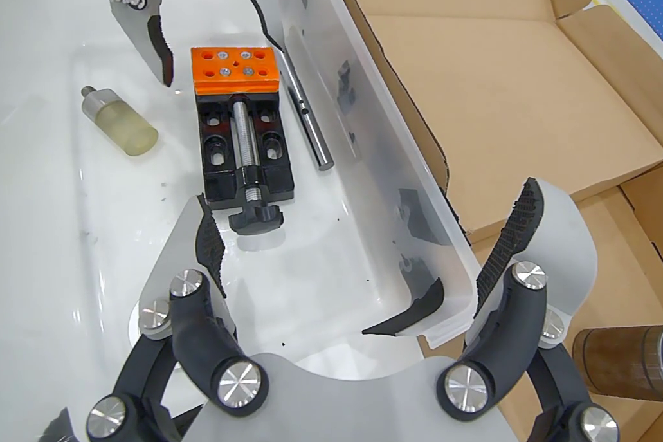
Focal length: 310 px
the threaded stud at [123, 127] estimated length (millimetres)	63
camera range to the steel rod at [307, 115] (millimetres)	257
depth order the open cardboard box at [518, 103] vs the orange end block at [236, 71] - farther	open cardboard box
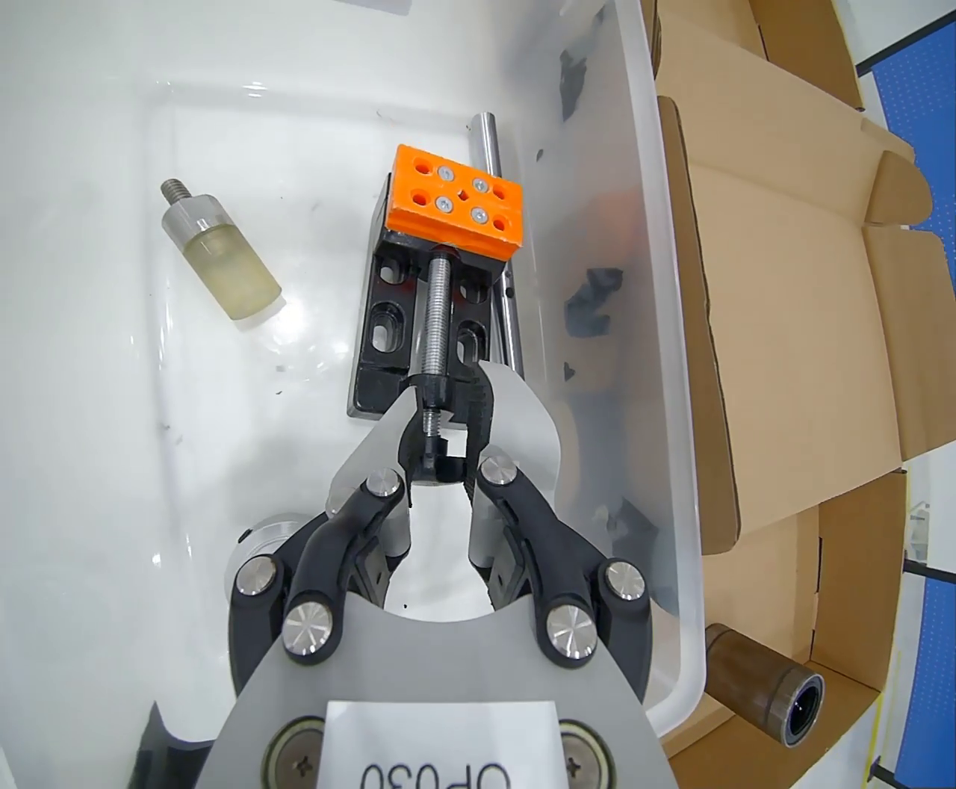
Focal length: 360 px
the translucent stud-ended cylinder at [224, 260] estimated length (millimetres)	64
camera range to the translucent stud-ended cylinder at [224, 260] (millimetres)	144
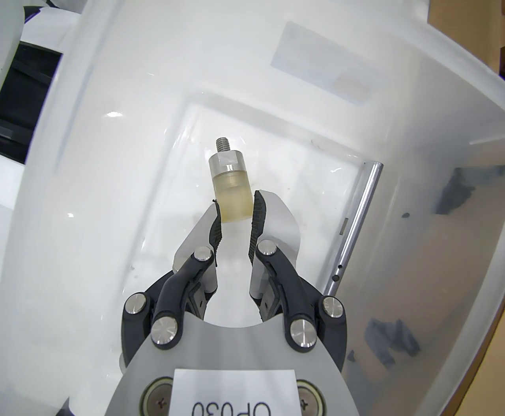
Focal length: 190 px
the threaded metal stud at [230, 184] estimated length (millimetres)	57
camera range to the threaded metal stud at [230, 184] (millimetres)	120
